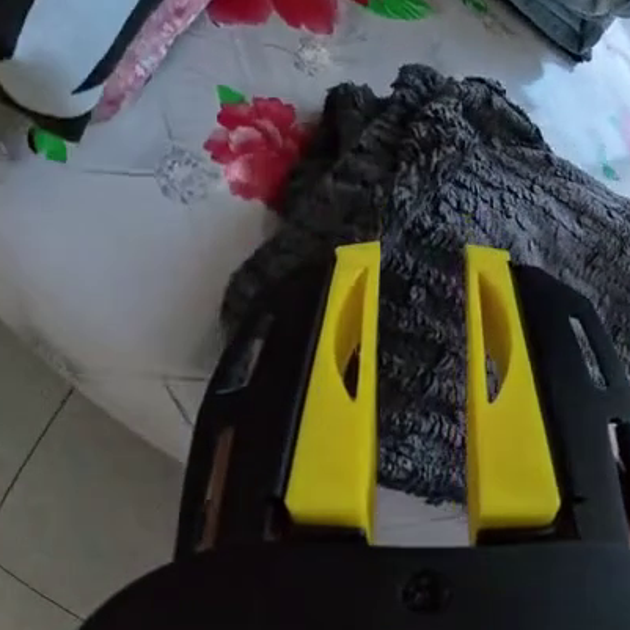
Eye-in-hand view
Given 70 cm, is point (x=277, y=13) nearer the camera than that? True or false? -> True
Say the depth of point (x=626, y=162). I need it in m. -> Approximately 0.439 m
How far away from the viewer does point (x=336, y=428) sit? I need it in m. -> Approximately 0.078 m
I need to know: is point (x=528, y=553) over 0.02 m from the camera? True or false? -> True
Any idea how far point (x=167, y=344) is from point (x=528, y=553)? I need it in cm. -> Approximately 22.2 cm
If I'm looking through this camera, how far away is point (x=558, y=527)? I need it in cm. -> Approximately 5.9 cm
